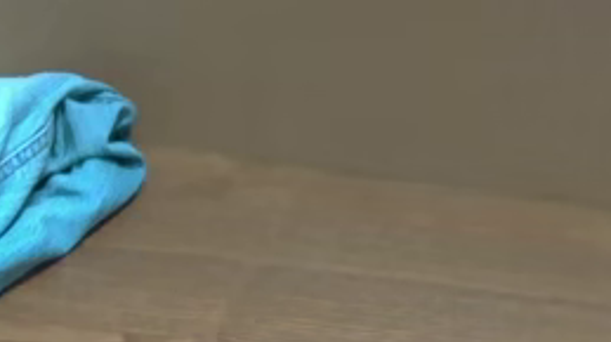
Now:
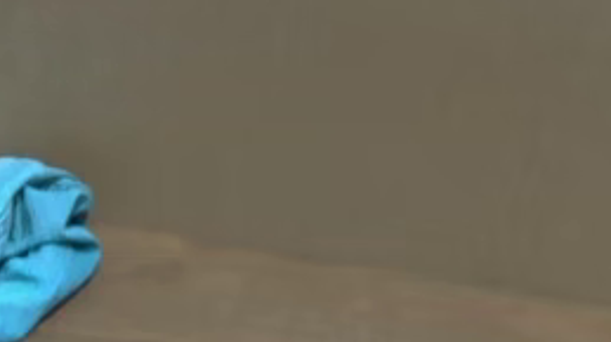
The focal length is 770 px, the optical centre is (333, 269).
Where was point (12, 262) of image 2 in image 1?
[56, 178]
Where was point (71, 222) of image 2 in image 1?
[115, 137]
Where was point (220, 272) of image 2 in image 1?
[270, 188]
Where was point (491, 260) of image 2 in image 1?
[555, 173]
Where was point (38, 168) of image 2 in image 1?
[79, 81]
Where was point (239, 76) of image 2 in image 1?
out of view
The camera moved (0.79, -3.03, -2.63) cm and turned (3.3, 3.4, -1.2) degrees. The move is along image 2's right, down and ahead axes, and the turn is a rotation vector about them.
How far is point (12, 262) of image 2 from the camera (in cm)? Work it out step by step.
Same point in image 1: (56, 178)
Lens distortion: small
With the camera's turn undone = (56, 178) rotated by (-3.3, -3.4, 1.2) degrees = (6, 215)
Shift in y = 215 - 262 = -47 px
Pixels from centre = 215 - 269 = -54 px
Depth = (focal length × move down - pixels from centre × move ahead) / shift = (770 × (-3.03) - (-54) × (-2.63)) / (-47) = (-2333.1 - 142.02) / (-47) = -2475.12 / (-47) = 52.7 cm
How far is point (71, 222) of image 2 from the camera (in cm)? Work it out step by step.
Same point in image 1: (115, 137)
Lens distortion: small
With the camera's turn undone = (115, 137) rotated by (-3.3, -3.4, 1.2) degrees = (69, 175)
Shift in y = 175 - 222 = -47 px
Pixels from centre = 175 - 269 = -94 px
Depth = (focal length × move down - pixels from centre × move ahead) / shift = (770 × (-3.03) - (-94) × (-2.63)) / (-47) = (-2333.1 - 247.22) / (-47) = -2580.32 / (-47) = 54.9 cm
